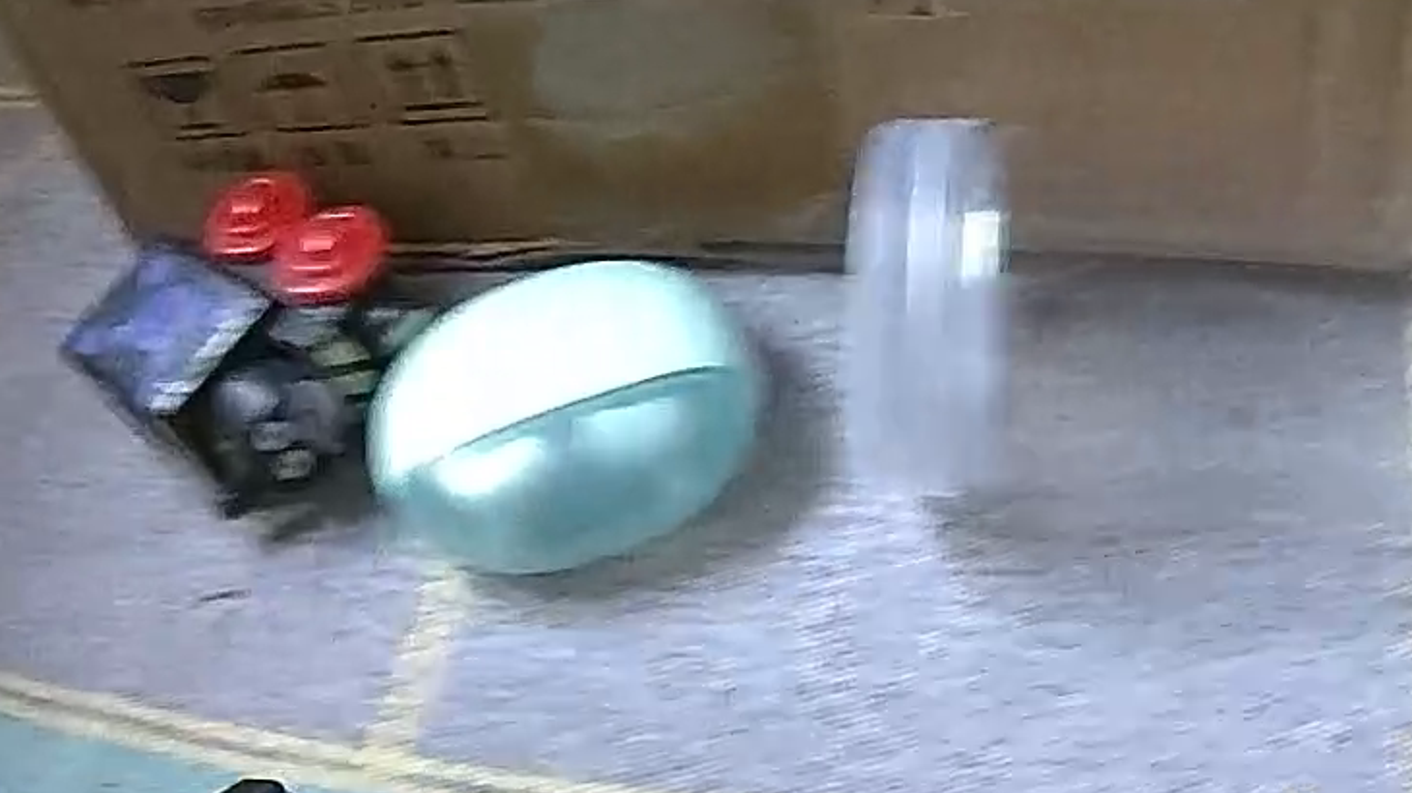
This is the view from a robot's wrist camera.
> teleop here, will the mint oval case at 567,412 fit between the pads at 10 centimeters open?
yes
> what depth is the cardboard box at 751,16 at
Measure in centimetres.
20.0 centimeters
> Taking depth into account, what's the distance between the mint oval case at 567,412 and the cardboard box at 751,16? Measure in centimetres.
6.3 centimeters
> What's the camera depth reading for the mint oval case at 567,412? Measure in centimetres.
20.7 centimeters
